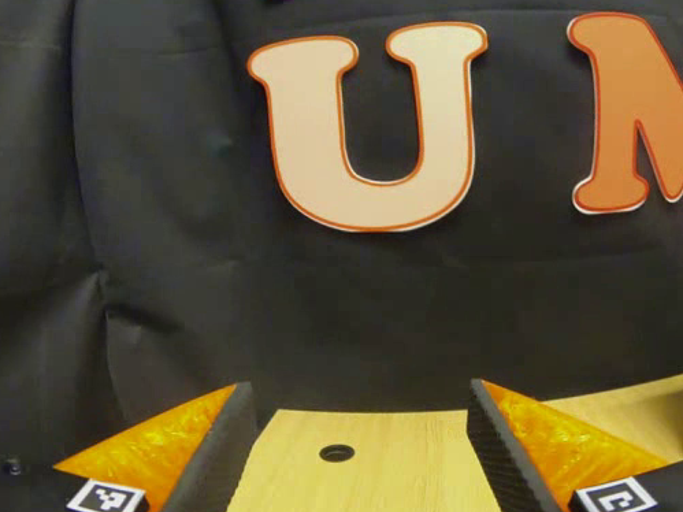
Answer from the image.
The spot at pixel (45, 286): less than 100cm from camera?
Yes

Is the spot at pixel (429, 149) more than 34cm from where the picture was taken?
Yes

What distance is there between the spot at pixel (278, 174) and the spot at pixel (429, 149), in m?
Roughly 0.217m in a straight line.

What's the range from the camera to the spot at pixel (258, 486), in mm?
The spot at pixel (258, 486) sits about 538mm away.

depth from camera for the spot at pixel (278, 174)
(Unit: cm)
It's about 61.2cm away.

